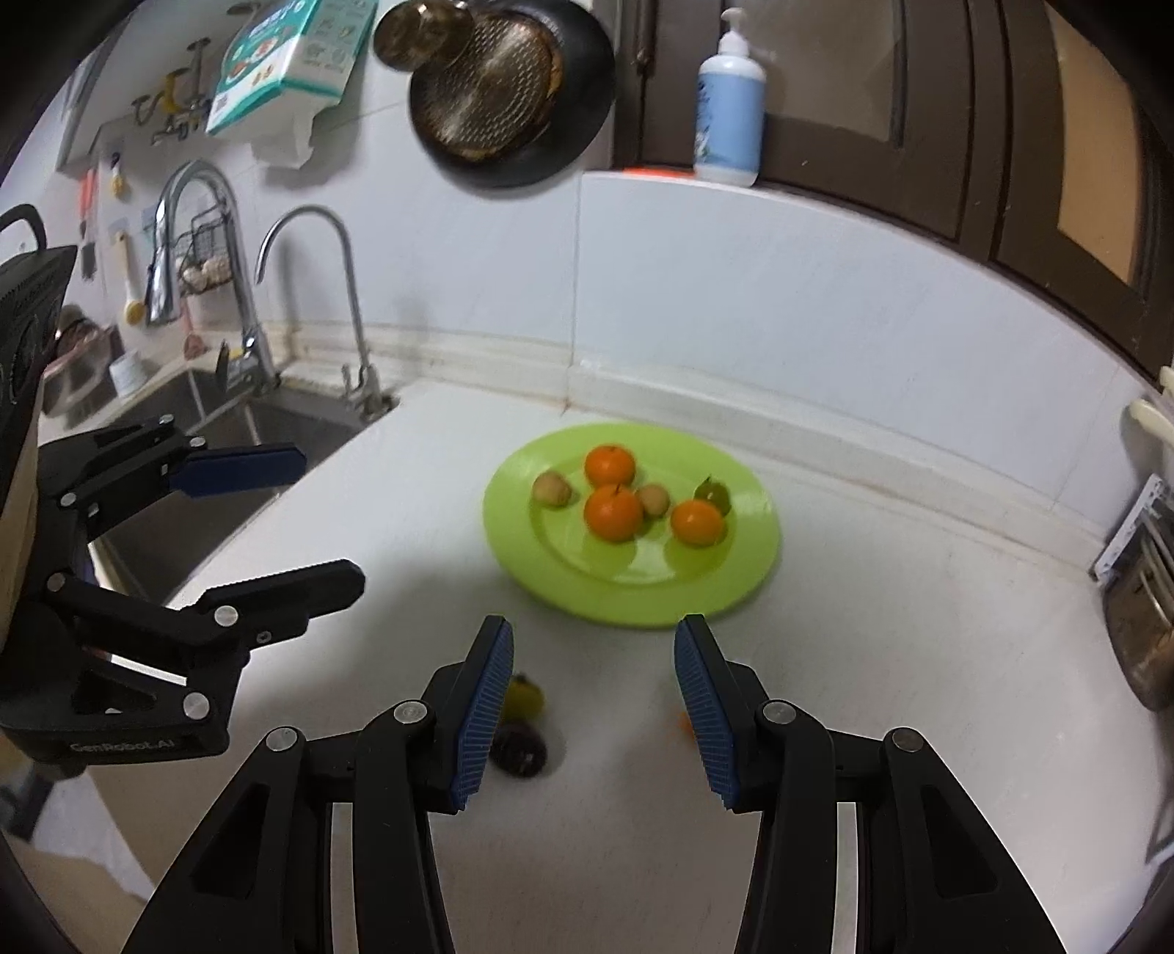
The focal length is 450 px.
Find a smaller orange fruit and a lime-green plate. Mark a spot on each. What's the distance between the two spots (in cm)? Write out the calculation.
Smaller orange fruit: at (695, 521), depth ≈ 30.8 cm
Lime-green plate: at (650, 581), depth ≈ 29.3 cm
Gap in the image plane ≈ 5.1 cm
Depth gap = 30.8 - 29.3 = 1.5 cm
Total distance = √(gap in the image plane² + depth gap²) = √(5.1² + 1.5²) = 5.3 cm
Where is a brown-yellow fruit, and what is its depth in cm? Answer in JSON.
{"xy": [552, 492], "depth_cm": 32.7}
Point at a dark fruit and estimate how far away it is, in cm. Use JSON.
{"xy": [519, 750], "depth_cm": 18.4}
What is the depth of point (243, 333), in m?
0.49
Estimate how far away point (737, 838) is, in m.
0.17
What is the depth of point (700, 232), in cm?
33.7
